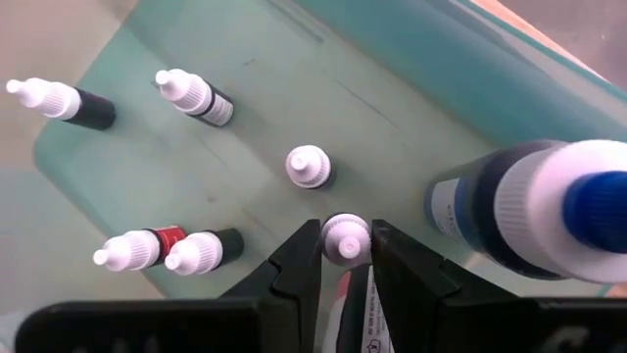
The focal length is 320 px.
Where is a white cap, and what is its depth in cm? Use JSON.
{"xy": [194, 258], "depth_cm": 12.9}
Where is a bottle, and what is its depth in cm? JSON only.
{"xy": [69, 104], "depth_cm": 15.4}
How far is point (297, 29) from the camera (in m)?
0.171
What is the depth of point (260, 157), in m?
0.170
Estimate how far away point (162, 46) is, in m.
0.184
